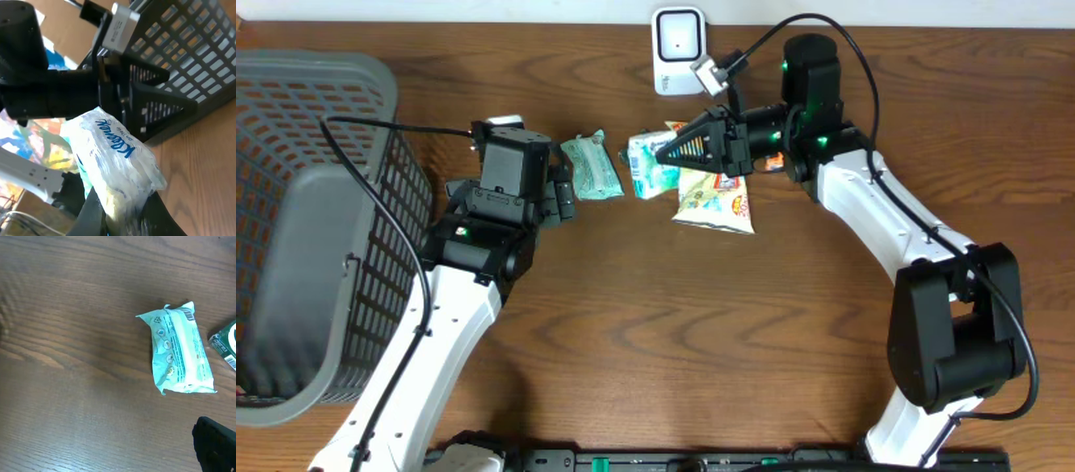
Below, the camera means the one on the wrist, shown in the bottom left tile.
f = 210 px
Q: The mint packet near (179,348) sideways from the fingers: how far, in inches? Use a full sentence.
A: Measured sideways from the fingers, the position of the mint packet near (179,348) is 4.3 in right.
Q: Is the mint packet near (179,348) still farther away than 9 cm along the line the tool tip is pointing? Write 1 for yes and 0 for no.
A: 1
